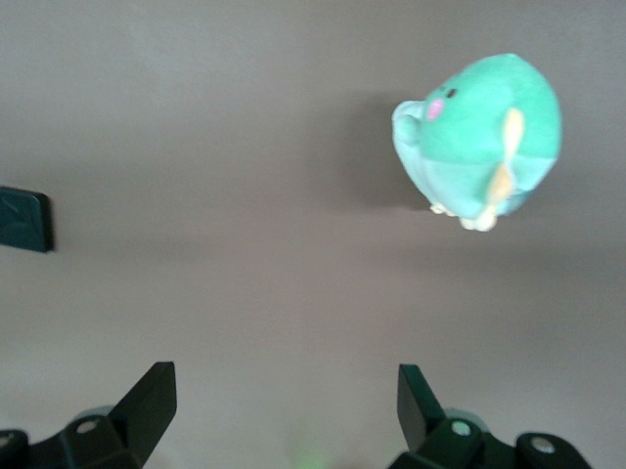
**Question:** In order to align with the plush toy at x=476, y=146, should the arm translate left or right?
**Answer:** Right.

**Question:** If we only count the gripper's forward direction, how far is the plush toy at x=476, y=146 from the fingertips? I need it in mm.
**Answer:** 119 mm.

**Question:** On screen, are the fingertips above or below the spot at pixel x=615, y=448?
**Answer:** Above.

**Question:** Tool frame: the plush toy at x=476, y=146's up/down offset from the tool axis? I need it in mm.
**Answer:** Up by 111 mm.

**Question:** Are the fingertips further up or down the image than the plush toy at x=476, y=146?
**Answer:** Down.

